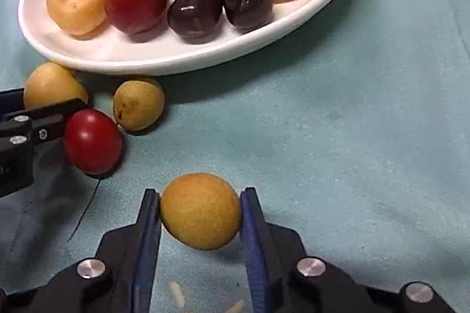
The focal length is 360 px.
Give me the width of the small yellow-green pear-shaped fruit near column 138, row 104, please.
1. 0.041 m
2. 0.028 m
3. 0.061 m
2. 0.028 m
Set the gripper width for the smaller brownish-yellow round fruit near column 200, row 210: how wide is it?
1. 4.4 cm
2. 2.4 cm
2. 2.4 cm
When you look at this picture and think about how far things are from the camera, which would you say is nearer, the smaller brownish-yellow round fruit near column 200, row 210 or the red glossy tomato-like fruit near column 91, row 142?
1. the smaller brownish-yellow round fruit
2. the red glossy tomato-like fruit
1. the smaller brownish-yellow round fruit
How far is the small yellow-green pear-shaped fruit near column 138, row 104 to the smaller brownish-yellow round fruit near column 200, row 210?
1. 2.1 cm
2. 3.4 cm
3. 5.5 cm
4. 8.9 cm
4. 8.9 cm
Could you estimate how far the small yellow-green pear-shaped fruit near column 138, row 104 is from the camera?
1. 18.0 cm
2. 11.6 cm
1. 18.0 cm
